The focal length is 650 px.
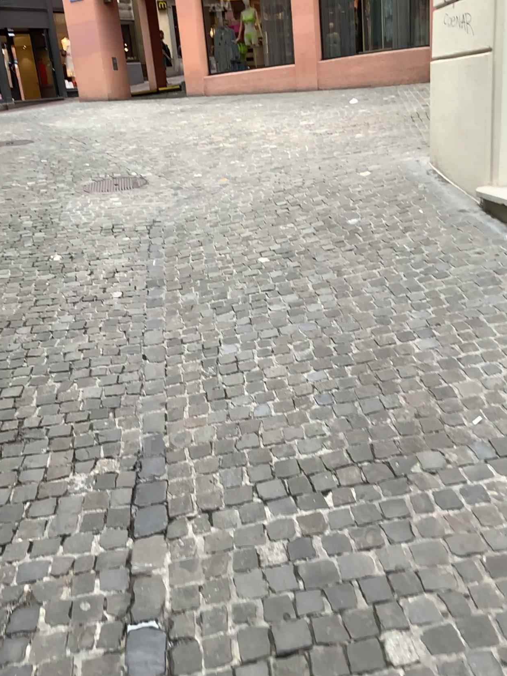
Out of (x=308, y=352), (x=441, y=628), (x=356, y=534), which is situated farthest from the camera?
(x=308, y=352)

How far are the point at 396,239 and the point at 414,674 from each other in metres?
3.20

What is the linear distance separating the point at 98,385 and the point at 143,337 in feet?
1.69

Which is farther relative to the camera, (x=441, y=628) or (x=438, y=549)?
(x=438, y=549)

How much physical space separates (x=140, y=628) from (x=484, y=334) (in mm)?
2090

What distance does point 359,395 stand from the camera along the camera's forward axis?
2.79m

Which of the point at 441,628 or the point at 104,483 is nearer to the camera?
the point at 441,628

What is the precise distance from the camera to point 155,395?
301cm

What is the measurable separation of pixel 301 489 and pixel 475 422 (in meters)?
0.75

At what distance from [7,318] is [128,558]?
7.79 ft

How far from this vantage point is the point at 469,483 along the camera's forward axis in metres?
2.21

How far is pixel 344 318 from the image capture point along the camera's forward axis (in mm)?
3438

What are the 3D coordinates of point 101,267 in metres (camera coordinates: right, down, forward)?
(-1.12, -0.52, 4.75)

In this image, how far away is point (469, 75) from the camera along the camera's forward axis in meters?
4.58

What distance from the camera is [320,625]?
69.4 inches

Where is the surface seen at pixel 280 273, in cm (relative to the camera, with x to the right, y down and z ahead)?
(17, -41, 412)

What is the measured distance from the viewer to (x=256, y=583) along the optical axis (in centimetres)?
192

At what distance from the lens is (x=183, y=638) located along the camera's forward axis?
179cm

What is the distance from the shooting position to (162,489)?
93.9 inches

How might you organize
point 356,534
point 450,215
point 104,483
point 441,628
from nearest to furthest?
point 441,628, point 356,534, point 104,483, point 450,215

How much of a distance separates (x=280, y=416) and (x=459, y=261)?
1813 mm

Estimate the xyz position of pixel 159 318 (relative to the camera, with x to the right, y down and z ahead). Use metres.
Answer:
(-0.55, -0.11, 3.77)

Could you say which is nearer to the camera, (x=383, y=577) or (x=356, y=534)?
(x=383, y=577)
